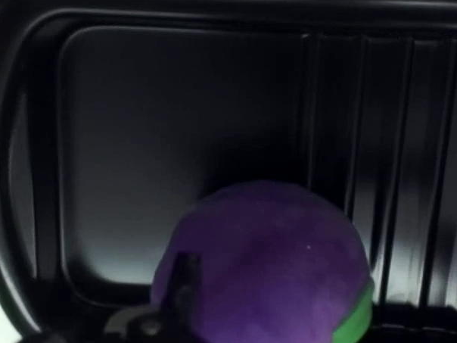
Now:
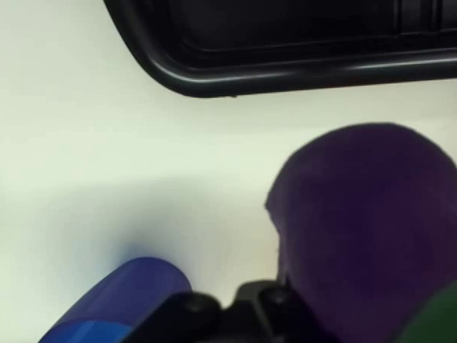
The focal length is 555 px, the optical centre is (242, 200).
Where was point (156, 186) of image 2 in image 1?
out of view
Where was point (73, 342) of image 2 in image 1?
out of view
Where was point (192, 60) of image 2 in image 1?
[76, 322]
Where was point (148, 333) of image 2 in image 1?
on the gripper
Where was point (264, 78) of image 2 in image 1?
out of view
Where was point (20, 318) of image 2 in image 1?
out of view
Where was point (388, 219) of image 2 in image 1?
moved
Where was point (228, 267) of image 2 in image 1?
out of view
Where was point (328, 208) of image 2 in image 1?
moved
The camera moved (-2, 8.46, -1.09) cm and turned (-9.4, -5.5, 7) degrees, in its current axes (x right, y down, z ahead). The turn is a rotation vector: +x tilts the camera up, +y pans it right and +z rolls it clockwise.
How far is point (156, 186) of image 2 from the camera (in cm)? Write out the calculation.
In image 1: out of view, so can't triangulate
Depth ≈ 30.8 cm
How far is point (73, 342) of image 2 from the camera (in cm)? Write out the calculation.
In image 1: out of view, so can't triangulate
Depth ≈ 29.8 cm
